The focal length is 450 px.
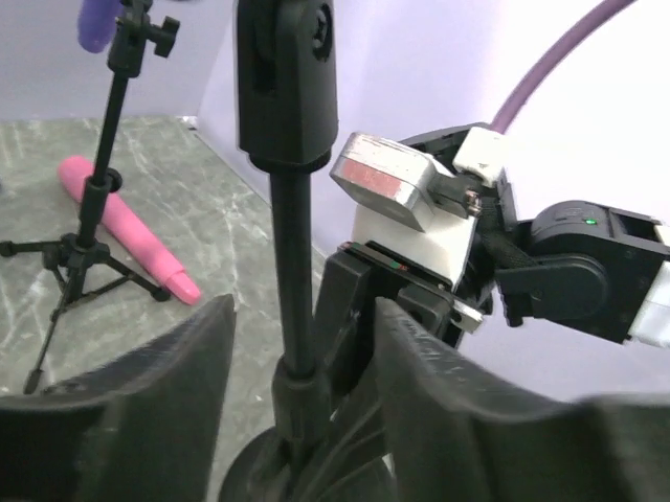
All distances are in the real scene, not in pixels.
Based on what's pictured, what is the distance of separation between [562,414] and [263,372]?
480 mm

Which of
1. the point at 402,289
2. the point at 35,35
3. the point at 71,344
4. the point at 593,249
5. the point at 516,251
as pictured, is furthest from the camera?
the point at 35,35

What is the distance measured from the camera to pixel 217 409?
115 mm

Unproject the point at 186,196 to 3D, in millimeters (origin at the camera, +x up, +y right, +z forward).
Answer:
(80, -215, 650)

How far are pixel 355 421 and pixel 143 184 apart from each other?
527 mm

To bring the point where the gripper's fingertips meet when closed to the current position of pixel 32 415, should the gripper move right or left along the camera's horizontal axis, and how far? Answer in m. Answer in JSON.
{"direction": "left", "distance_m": 0.019}

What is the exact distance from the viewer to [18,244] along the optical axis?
16.83 inches

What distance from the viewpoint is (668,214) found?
1.649 ft

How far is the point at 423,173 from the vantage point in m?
0.183

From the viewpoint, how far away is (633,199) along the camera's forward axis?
51.5 centimetres

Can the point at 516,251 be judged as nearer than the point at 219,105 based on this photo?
Yes

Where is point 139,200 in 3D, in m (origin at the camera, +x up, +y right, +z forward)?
(0.068, -0.261, 0.596)

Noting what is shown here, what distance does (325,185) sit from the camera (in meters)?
0.732

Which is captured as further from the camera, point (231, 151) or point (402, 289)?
point (231, 151)

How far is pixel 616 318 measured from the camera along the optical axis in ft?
0.810

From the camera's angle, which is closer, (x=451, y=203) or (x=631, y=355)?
(x=451, y=203)

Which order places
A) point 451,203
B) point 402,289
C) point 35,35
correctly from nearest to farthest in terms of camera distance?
point 451,203 → point 402,289 → point 35,35

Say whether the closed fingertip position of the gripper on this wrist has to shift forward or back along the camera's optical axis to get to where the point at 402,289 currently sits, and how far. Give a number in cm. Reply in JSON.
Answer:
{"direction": "forward", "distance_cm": 6.4}

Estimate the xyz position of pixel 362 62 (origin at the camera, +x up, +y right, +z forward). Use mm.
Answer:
(268, 39, 641)

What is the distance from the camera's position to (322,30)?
0.332 feet

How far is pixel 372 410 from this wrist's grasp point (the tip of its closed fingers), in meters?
0.085

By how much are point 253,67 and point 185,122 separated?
2.592ft

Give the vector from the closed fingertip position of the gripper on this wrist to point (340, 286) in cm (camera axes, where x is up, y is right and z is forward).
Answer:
(0.1, 1.3, 7.0)

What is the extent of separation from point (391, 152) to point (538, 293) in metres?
0.125

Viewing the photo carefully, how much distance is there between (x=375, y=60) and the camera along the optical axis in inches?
24.80
